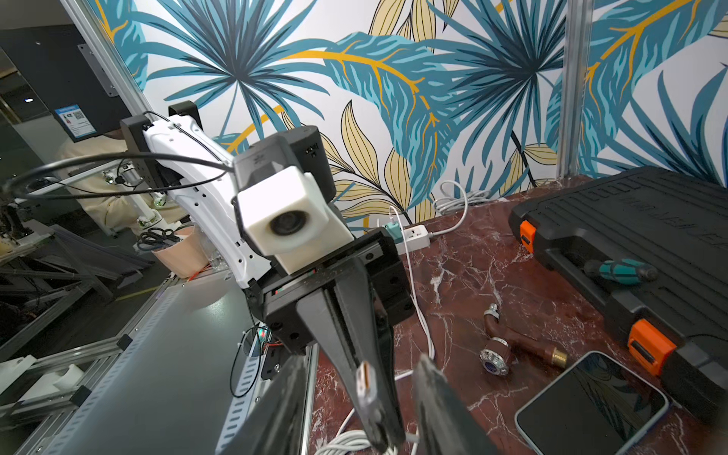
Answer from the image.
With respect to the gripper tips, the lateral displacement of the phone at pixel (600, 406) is 27.6 centimetres right.
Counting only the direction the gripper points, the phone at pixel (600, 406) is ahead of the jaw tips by 11.4 centimetres.
